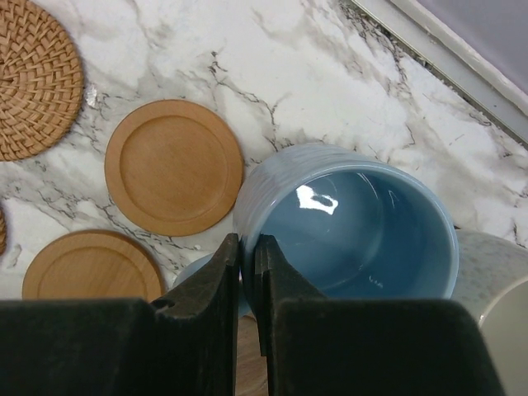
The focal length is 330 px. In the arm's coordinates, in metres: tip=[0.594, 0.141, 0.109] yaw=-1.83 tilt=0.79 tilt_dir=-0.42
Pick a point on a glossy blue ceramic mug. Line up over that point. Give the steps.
Glossy blue ceramic mug: at (355, 223)
Going straight down, the gripper lands at: (237, 216)
Error right in the picture ~ 0.070 m
Error up in the picture ~ -0.002 m
Picture right, in the arm's axes = (cos(yaw), sin(yaw)) = (cos(-1.83), sin(-1.83)) = (-0.256, -0.967)
Picture up, in the arm's axes = (-sin(yaw), cos(yaw)) = (0.967, -0.256)
Move = error right * picture right + error up * picture up = 0.070 * (-0.256, -0.967) + (-0.002) * (0.967, -0.256) = (-0.020, -0.067) m
New position = tip + move = (0.594, 0.141) + (-0.020, -0.067) = (0.574, 0.074) m
Distance to move = sqrt((-0.020)**2 + (-0.067)**2) = 0.070 m
Lined up before moving (within 0.02 m)? 0.070 >= 0.02, so no
